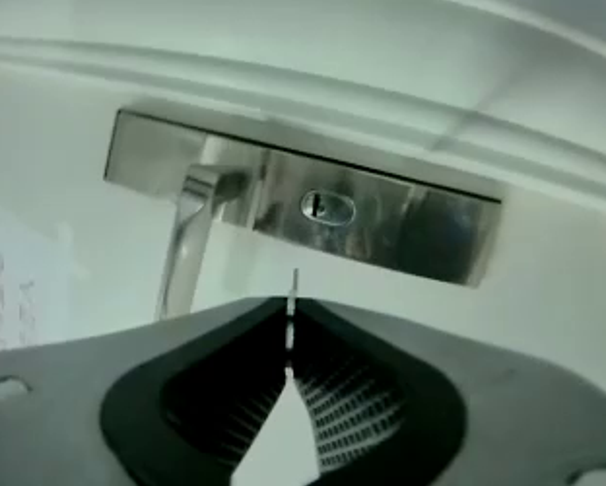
Can you tell me whether the surface at 267,100 or the keyhole located at 329,207 is closer to the camera? Answer in a sentence.
I'd say the surface at 267,100.
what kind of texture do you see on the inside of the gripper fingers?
they have a ribbed, grid-like texture.
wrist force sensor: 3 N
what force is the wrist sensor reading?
the wrist force sensor reads 3 N.
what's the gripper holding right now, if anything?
it's holding a thin, pointed key-like piece between its fingers.
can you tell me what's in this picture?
a gripper holds a thin, pointed piece in front of a white surface with a shiny metal plate that has a lever handle and a lock on it.
